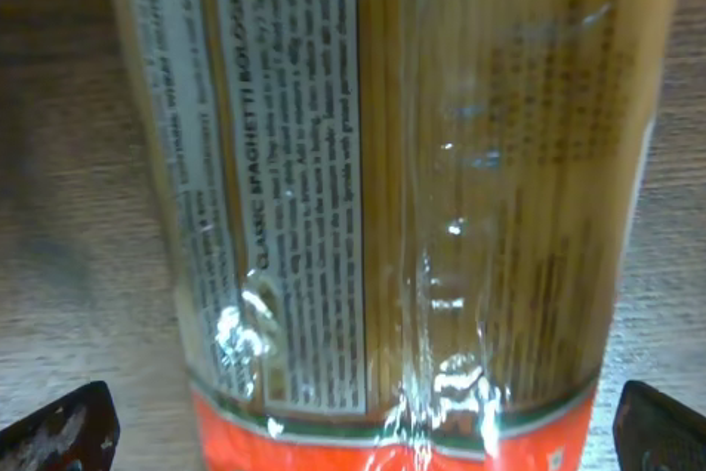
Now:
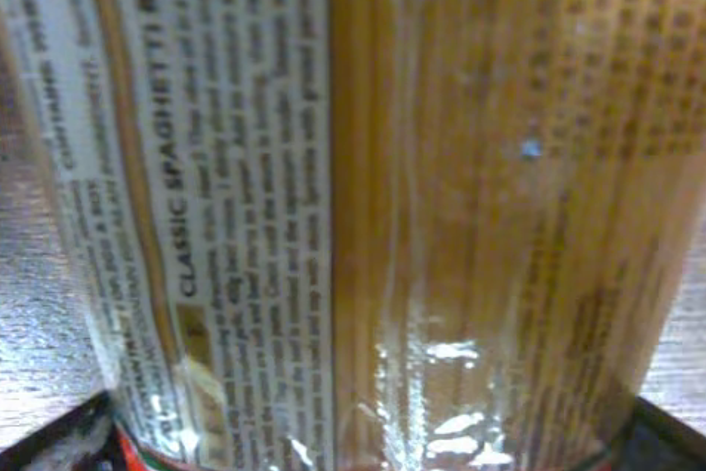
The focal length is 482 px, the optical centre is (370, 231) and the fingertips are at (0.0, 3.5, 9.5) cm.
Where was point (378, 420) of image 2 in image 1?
[397, 361]
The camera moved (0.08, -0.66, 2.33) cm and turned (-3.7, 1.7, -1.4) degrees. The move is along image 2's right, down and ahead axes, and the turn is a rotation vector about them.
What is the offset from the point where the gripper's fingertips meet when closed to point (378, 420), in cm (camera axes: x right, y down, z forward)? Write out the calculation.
Match in image 1: (397, 361)
Lens distortion: small
Corrected for the turn = (397, 361) rotated by (3.7, -1.7, 1.4) degrees = (380, 328)
Shift in y = 328 - 420 = -92 px
Pixels from centre = 328 - 231 = 97 px
Depth = (focal length * move down - pixels from centre * move ahead) / shift = (482 * (-0.66) - 97 * 2.33) / (-92) = (-318.12 - 226.01) / (-92) = -544.13 / (-92) = 5.9 cm
Right of the camera = (x - centre x) * depth / focal length = (378 - 370) * 5.9 / 482 = 0.1 cm
Down from the camera = (y - centre y) * depth / focal length = (420 - 231) * 5.9 / 482 = 2.3 cm
Offset = (right, down, depth) - fingertips = (0.1, 2.3, 5.9) - (0.0, 3.5, 9.5) = (0.1, -1.2, -3.6) cm
If I closed now, would that point be between the fingertips? no
